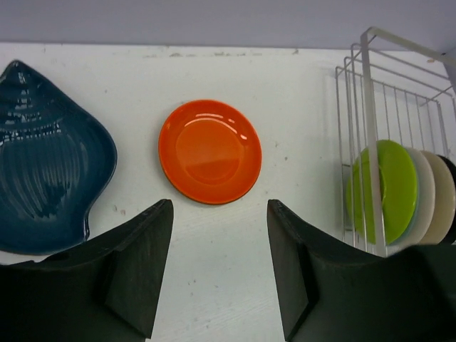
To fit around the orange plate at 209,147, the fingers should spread 0.151 m.
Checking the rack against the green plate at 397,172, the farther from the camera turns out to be the rack.
